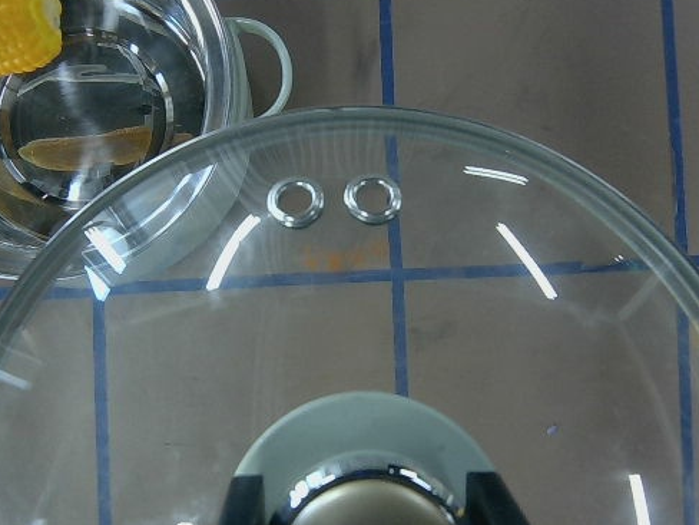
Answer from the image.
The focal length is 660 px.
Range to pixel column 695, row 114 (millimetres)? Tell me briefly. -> Measured from the camera, pixel column 695, row 114 is 557 mm away.
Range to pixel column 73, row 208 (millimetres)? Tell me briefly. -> Measured from the camera, pixel column 73, row 208 is 483 mm away.
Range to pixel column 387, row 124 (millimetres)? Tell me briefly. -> Measured from the camera, pixel column 387, row 124 is 218 mm away.
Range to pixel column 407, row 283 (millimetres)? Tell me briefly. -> Measured from the camera, pixel column 407, row 283 is 511 mm away.
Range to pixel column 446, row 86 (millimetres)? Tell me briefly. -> Measured from the camera, pixel column 446, row 86 is 543 mm away.
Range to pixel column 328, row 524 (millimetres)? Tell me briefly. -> Measured from the camera, pixel column 328, row 524 is 133 mm away.
